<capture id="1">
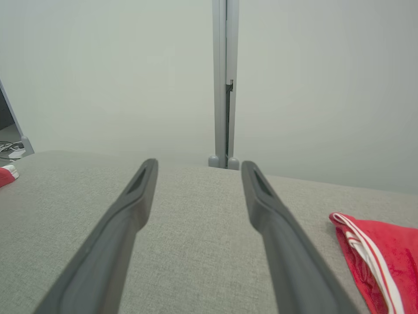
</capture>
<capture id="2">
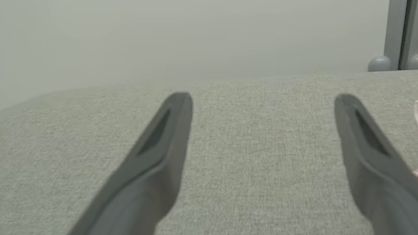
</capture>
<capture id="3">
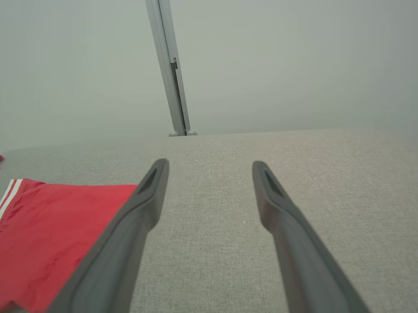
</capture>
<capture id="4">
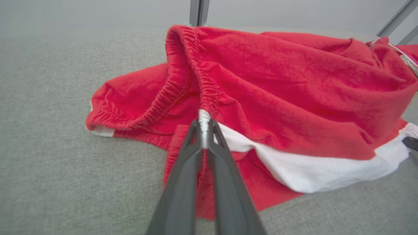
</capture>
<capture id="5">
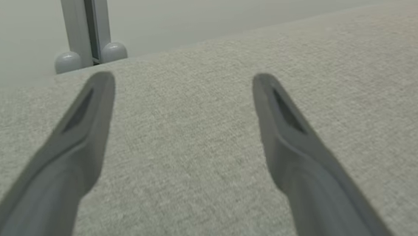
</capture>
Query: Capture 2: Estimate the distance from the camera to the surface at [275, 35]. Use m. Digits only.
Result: 0.636
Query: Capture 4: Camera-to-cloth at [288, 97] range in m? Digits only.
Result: 0.122
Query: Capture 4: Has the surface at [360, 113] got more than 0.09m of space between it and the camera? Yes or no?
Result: yes
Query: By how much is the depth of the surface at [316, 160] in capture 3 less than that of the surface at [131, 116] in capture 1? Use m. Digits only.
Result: 0.421
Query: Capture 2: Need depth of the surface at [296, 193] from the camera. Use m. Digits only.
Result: 0.237
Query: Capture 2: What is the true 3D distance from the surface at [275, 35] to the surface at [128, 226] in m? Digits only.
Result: 0.601
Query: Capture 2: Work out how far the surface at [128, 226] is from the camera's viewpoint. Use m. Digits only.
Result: 0.071
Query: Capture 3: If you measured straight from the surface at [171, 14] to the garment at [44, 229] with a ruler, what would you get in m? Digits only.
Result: 0.613
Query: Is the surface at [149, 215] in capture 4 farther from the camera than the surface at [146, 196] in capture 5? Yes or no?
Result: no
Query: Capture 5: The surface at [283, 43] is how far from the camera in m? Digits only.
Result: 0.290
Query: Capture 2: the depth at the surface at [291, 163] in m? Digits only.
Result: 0.261
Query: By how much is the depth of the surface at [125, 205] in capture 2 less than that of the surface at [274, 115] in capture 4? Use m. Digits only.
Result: 0.041
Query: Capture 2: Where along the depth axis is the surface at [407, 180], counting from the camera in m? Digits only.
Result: 0.071
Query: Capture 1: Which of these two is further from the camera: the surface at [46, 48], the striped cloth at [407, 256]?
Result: surface at [46, 48]
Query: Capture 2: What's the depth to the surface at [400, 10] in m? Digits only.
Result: 0.570
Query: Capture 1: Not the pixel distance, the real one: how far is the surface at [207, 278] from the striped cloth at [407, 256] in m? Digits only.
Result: 0.212
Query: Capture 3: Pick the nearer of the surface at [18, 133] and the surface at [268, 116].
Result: surface at [268, 116]
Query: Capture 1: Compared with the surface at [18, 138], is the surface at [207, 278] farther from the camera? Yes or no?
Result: no
